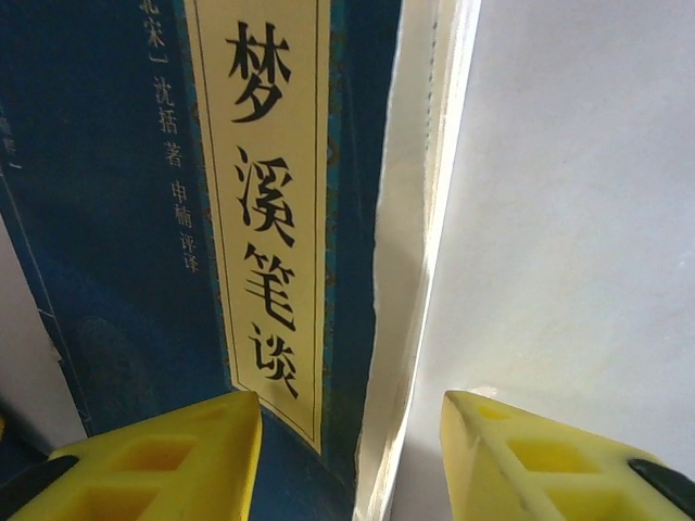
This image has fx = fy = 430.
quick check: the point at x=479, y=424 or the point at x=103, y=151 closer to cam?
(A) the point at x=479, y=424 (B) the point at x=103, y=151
A
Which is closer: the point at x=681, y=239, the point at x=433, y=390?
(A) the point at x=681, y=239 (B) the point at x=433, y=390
A
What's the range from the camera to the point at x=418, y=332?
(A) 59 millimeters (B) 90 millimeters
B
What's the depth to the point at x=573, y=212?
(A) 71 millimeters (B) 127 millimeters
A
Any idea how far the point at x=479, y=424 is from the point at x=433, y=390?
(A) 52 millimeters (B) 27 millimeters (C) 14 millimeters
B
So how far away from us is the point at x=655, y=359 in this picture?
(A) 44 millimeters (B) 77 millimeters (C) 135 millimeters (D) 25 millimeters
B
